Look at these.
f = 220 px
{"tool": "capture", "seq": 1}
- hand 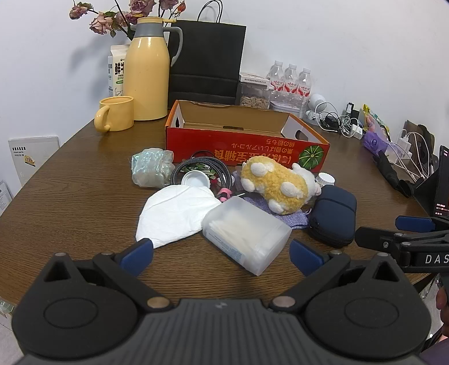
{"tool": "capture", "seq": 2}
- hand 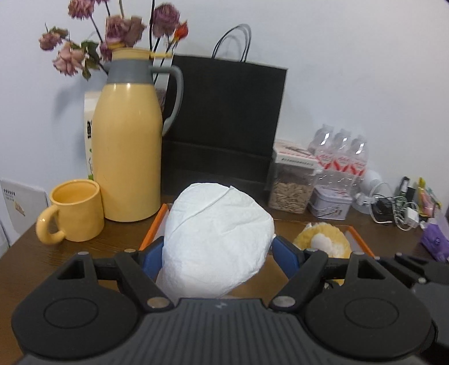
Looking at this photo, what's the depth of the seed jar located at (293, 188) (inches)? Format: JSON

{"estimate_in": 19.1}

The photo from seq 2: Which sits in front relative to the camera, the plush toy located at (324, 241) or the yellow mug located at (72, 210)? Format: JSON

{"estimate": "plush toy"}

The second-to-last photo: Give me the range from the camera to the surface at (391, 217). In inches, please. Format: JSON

{"estimate_in": 13.5}

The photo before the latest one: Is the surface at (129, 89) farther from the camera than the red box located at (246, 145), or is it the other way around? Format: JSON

{"estimate": "surface at (129, 89)"}

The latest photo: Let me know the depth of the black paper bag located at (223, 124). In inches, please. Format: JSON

{"estimate_in": 18.0}

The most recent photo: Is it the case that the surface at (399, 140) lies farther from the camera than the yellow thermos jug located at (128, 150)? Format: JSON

{"estimate": true}

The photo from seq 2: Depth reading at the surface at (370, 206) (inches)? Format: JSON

{"estimate_in": 22.8}

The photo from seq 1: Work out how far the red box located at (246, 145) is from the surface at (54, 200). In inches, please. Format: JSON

{"estimate_in": 13.6}

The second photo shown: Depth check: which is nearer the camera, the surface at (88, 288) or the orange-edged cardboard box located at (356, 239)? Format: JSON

{"estimate": "surface at (88, 288)"}

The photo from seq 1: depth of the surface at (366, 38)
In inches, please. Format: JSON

{"estimate_in": 26.5}

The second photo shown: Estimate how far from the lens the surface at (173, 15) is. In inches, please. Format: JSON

{"estimate_in": 11.9}

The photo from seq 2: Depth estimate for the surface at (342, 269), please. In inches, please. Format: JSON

{"estimate_in": 3.4}

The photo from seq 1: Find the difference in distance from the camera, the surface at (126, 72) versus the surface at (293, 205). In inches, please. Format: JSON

{"estimate_in": 8.9}

